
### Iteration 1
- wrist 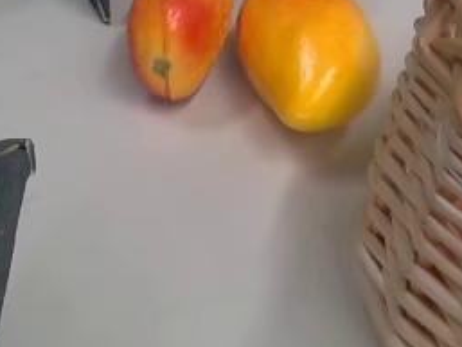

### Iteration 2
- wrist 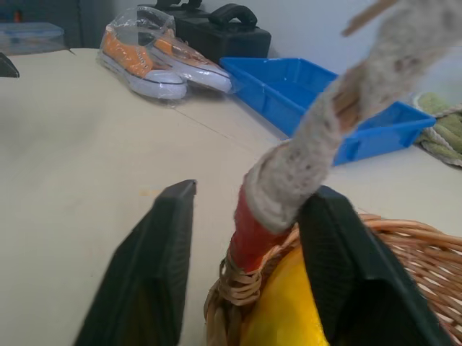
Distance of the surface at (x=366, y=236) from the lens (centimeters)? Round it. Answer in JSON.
{"estimate_cm": 7}
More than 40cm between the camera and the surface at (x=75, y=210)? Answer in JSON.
{"estimate": false}
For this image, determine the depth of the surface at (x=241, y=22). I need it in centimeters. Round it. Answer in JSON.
{"estimate_cm": 71}
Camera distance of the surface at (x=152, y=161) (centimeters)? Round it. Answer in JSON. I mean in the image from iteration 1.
{"estimate_cm": 29}
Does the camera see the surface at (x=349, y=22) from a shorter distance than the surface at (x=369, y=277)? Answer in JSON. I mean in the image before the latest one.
{"estimate": false}
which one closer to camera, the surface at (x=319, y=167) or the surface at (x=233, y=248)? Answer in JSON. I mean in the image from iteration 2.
{"estimate": "surface at (x=319, y=167)"}
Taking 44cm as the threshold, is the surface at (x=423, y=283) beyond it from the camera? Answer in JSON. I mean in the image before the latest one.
{"estimate": false}
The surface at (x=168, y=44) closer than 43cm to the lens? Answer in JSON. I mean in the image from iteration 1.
{"estimate": true}
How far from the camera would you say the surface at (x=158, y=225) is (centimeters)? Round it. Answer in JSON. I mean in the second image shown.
{"estimate_cm": 7}
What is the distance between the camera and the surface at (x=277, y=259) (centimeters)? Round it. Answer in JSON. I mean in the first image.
{"estimate_cm": 26}
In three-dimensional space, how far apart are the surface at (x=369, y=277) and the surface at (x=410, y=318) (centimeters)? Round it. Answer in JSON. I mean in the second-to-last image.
{"estimate_cm": 3}
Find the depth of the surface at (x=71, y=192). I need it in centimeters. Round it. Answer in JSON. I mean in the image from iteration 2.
{"estimate_cm": 32}
